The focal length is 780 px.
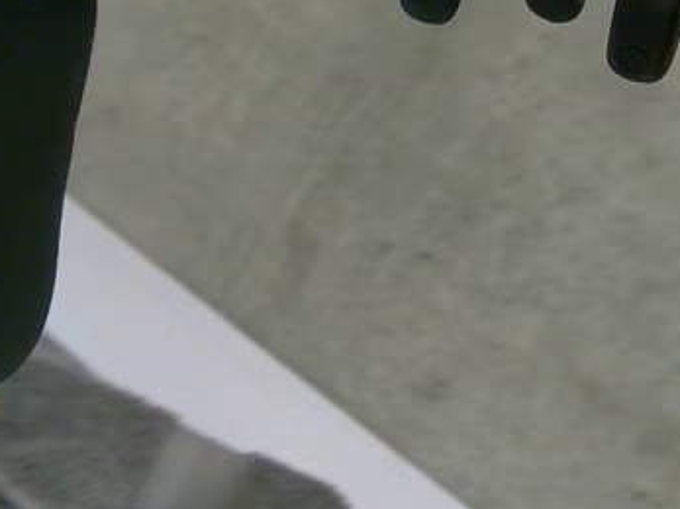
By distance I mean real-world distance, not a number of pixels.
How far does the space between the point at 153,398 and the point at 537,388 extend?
326mm

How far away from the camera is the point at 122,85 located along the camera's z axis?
2.597ft

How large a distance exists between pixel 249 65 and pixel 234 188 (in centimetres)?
11.7

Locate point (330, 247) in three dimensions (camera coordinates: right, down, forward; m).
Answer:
(-0.008, -0.006, 0.730)

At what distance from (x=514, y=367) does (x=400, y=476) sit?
0.143 meters

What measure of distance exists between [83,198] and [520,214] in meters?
0.445

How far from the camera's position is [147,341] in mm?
656

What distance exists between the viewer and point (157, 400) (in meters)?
0.590

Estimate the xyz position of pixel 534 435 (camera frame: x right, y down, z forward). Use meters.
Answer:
(0.174, 0.163, 0.677)

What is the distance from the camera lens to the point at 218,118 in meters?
0.759

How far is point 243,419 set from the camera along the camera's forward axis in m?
0.630

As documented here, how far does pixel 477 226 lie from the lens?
0.681 meters

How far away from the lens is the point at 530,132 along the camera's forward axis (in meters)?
0.661

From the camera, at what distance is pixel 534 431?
67.7 centimetres

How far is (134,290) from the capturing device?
2.357 ft

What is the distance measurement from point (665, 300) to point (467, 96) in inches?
9.62

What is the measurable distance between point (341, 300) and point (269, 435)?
15.4 centimetres

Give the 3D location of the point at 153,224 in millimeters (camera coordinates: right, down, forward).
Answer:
(-184, -30, 791)
